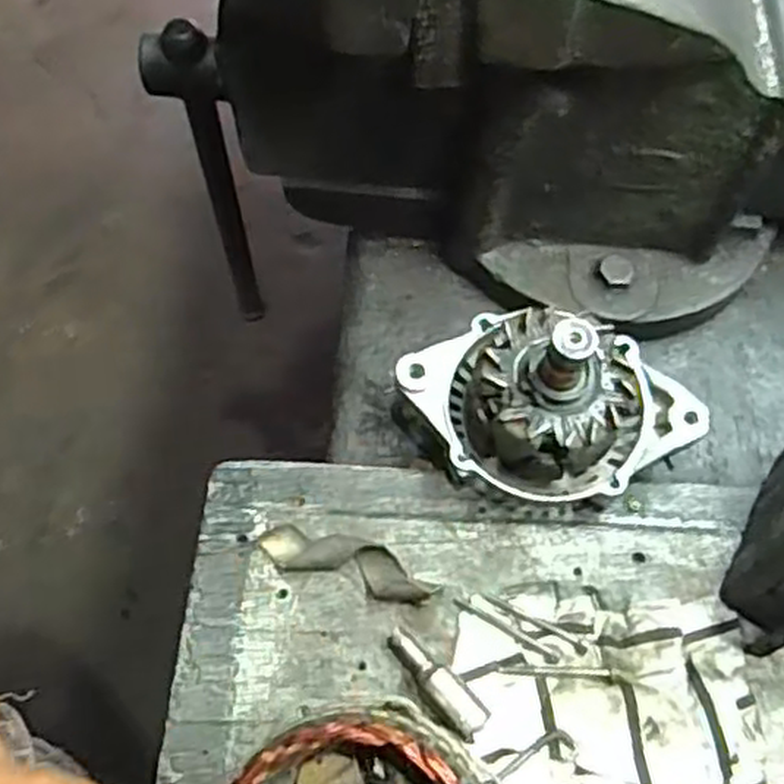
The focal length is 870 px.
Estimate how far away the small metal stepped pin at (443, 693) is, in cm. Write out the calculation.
Endpoints: (389, 634), (480, 732)
Real size ≈ 7.1 cm
Size in pixels = √((480 - 389)² + (732 - 634)²) = 134 px
Distance = focal length × real size / size in pixels = 870 × 7.1 / 134 = 46.1 cm
